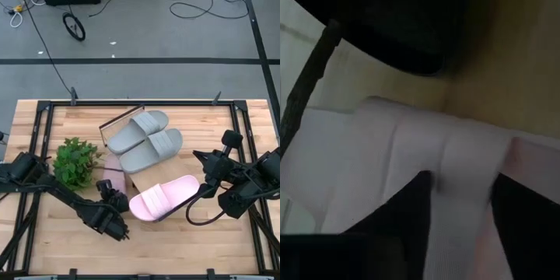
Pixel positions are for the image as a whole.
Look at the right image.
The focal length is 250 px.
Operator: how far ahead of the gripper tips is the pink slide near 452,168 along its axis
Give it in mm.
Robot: 7
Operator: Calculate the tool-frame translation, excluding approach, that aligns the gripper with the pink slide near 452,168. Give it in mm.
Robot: 4 to the left; 5 up
